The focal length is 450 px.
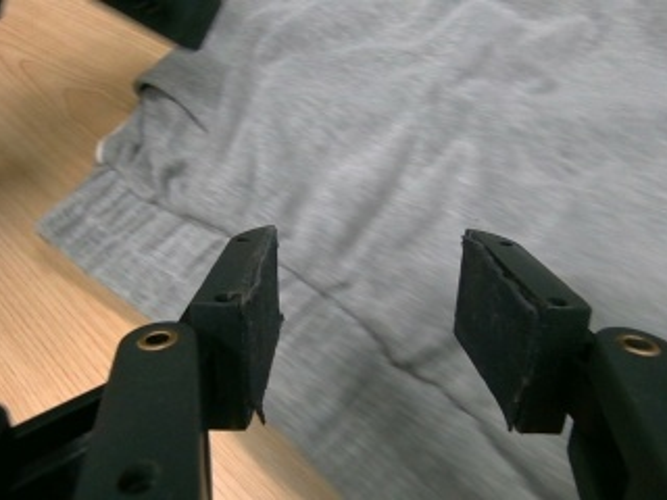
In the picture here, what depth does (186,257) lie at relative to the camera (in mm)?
189

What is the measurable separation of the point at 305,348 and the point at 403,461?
0.049 metres

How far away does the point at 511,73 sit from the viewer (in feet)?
0.730

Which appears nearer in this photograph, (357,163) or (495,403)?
(495,403)

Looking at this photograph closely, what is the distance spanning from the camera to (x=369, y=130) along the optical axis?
0.216m

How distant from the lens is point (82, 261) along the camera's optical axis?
0.195 meters

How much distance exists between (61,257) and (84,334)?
0.145 feet

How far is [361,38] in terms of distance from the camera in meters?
0.259

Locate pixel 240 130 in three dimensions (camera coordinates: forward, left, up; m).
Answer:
(0.229, 0.047, 0.061)

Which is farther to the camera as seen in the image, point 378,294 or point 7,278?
point 7,278

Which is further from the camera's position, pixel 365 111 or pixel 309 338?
pixel 365 111

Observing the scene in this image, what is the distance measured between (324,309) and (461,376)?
0.174 ft

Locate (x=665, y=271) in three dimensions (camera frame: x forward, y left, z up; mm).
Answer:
(158, -117, -8)

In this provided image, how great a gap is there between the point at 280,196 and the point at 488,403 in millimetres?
117

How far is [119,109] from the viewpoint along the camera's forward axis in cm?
25.2

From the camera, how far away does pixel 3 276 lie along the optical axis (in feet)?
0.646

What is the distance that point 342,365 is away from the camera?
0.506 ft
